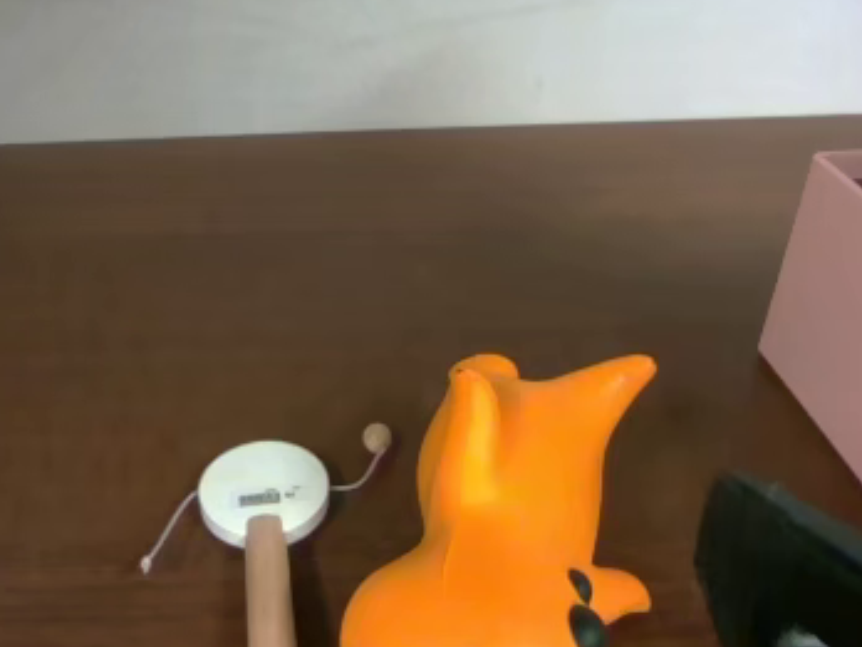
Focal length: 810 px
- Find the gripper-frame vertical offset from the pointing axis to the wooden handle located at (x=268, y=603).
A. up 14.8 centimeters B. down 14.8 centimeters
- B
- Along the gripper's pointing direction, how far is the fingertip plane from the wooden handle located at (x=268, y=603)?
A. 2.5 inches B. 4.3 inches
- B
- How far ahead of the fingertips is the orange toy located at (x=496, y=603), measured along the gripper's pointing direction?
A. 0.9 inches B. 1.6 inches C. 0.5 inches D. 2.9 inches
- D
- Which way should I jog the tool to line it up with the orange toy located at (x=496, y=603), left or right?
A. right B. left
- A
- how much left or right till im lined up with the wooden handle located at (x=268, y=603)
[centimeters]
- Left 1.7 centimeters.
